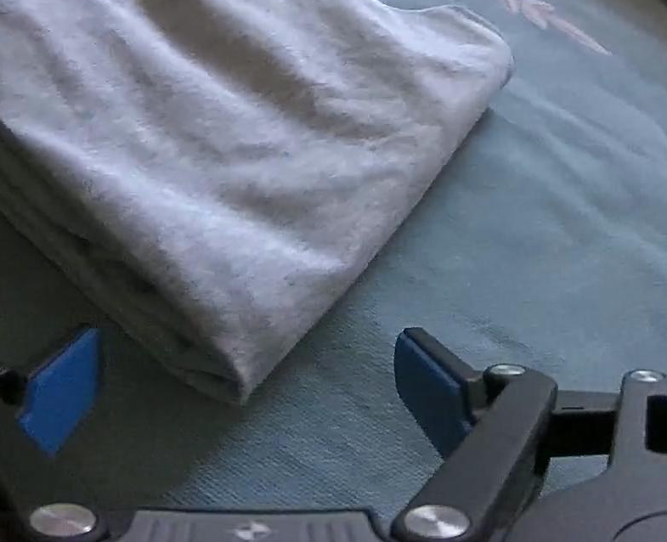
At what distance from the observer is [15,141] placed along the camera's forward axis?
16.8 centimetres

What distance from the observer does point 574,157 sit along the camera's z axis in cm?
34.5

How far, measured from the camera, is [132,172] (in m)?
0.18

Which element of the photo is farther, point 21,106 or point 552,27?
point 552,27

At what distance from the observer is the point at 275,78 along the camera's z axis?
0.24m

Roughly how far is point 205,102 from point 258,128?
0.070 ft

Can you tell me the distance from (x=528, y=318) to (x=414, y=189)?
0.227 ft

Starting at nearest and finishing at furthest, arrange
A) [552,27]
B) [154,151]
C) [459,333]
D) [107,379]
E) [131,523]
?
[131,523]
[107,379]
[154,151]
[459,333]
[552,27]

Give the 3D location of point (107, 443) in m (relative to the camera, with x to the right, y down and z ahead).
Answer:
(-0.058, 0.047, 0.158)

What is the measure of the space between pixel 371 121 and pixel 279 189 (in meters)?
0.06

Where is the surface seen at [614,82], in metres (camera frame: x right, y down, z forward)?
(0.230, -0.142, 0.459)

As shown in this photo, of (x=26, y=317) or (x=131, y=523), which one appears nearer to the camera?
(x=131, y=523)

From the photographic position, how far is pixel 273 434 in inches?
7.02

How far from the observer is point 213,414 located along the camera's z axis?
17.5cm

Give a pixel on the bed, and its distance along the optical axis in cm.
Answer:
(571,203), 31.2 cm

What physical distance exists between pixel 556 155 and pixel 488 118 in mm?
44

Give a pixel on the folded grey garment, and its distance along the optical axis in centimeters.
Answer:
(146, 118), 19.9 centimeters

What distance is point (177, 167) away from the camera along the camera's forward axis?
19.3 cm

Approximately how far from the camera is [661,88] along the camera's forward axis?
19.72 inches
